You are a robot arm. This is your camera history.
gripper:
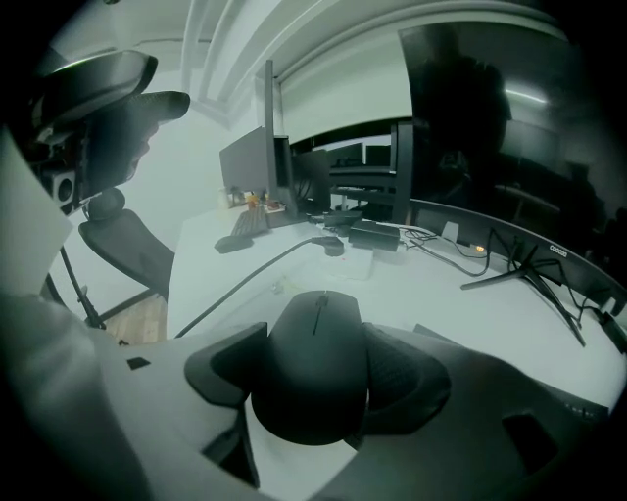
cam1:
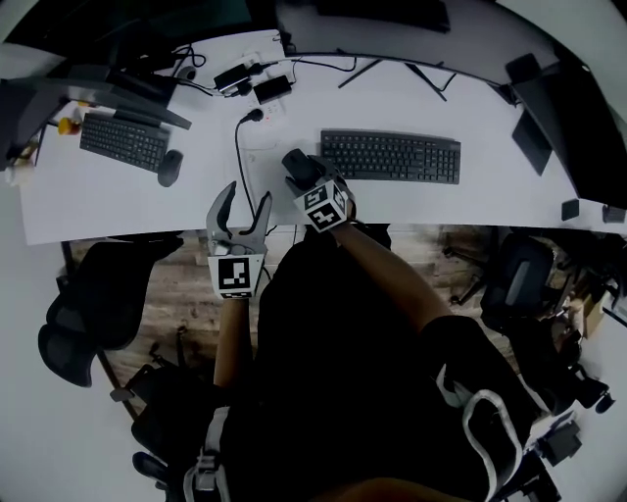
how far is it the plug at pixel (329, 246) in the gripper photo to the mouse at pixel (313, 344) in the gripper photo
0.183 metres
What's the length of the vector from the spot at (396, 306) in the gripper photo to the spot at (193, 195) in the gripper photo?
1.994 metres
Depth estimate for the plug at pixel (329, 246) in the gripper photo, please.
0.256 metres
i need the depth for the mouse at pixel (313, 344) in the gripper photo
0.089 metres
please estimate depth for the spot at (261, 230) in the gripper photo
0.444 metres
